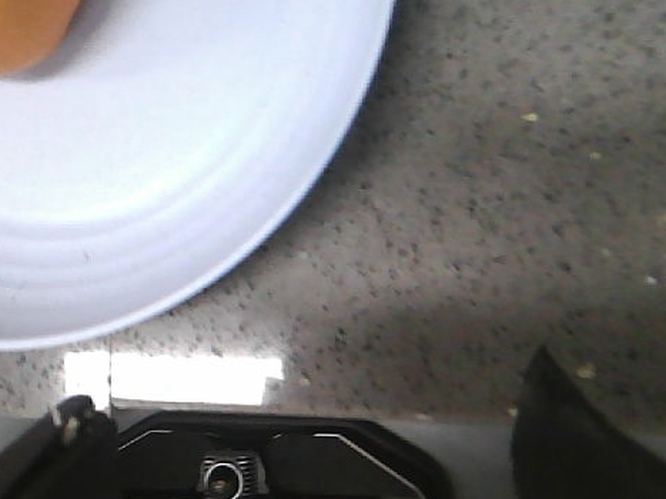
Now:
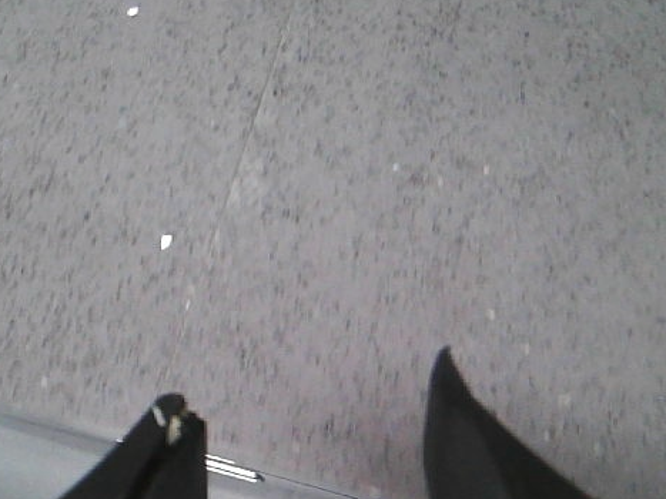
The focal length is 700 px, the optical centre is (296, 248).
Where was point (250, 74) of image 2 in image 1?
out of view
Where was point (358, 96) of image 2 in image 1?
out of view
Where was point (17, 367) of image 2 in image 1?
out of view
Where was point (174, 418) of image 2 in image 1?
on the gripper
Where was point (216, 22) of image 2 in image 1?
out of view
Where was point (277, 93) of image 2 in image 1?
out of view
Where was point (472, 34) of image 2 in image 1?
out of view
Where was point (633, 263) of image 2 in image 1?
out of view
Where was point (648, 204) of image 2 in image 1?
out of view
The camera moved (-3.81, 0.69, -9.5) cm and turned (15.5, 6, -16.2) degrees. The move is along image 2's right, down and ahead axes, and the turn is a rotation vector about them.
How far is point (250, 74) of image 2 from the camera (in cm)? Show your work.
In image 1: out of view, so can't triangulate
Depth by eye ≈ 35.0 cm
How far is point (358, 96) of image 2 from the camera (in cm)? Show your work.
In image 1: out of view, so can't triangulate
Depth by eye ≈ 34.5 cm
